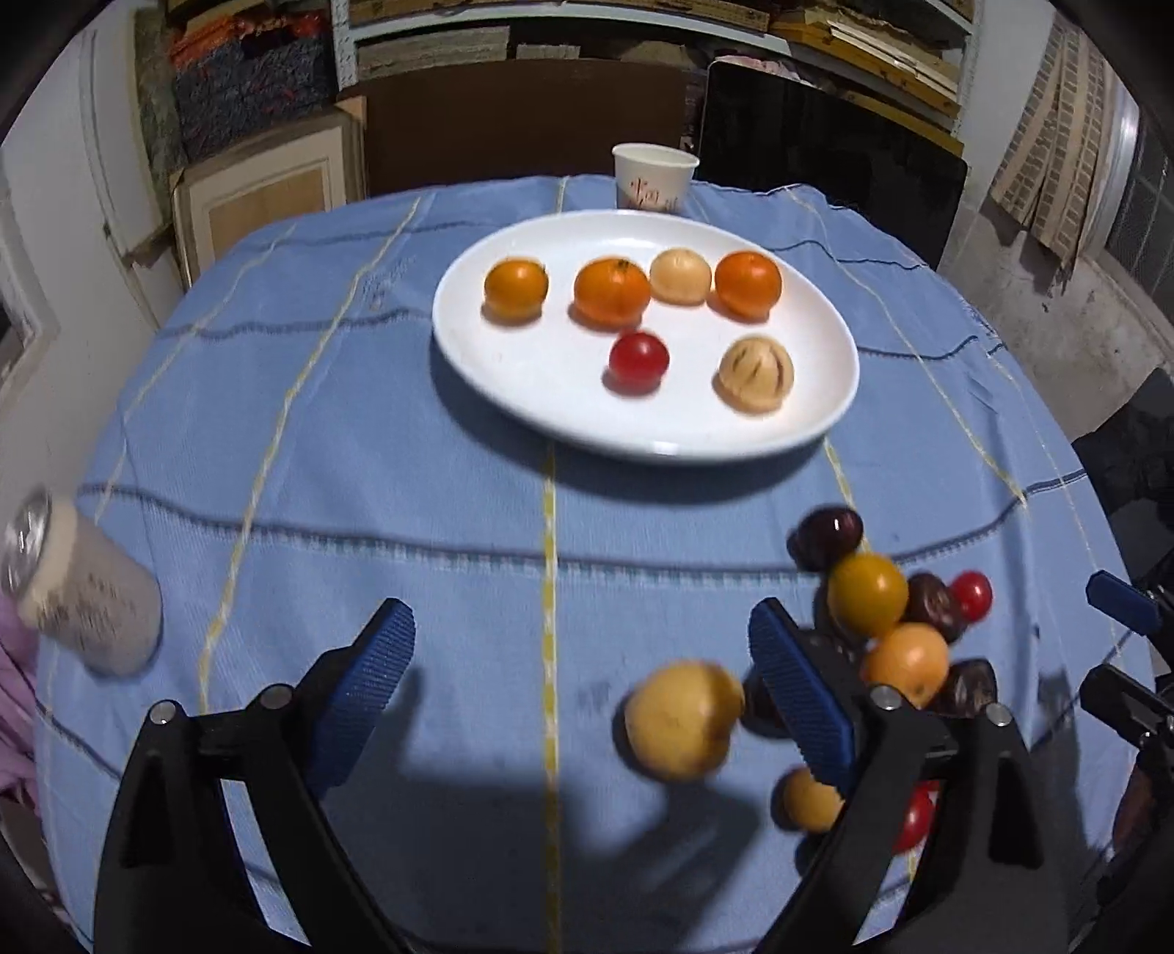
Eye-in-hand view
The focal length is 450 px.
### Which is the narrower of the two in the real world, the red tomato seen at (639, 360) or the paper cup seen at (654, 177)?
red tomato

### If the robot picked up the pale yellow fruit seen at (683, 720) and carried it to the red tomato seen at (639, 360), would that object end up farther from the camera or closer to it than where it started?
farther

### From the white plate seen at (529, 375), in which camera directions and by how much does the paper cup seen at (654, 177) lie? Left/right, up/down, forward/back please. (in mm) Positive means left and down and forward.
-86, -186, +59

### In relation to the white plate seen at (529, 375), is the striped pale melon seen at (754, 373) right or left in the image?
right

